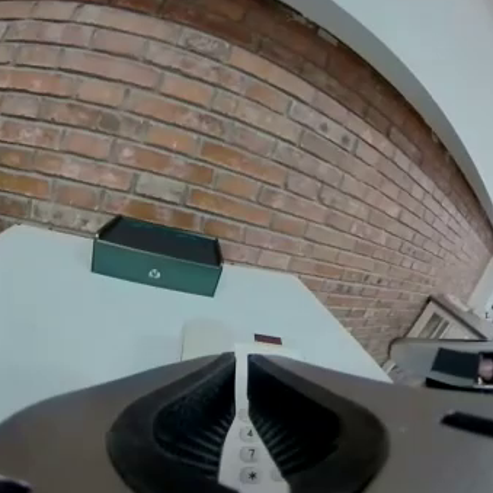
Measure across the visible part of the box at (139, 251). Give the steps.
True size ≈ 23.8 cm
Endpoints: (95, 241), (221, 270)
Apparent size = √((221 − 95)² + (270 − 241)²) = 129 px
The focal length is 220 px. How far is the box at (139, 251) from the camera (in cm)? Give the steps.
Distance = focal length × true size ÷ apparent size = 220 × 23.8 ÷ 129 = 40.6 cm
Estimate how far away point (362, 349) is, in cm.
42.8
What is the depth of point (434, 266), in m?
1.061
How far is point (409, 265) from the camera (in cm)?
94.7
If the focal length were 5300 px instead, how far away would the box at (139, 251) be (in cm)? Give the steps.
Distance = focal length × true size ÷ apparent size = 5300 × 23.8 ÷ 129 = 977.8 cm
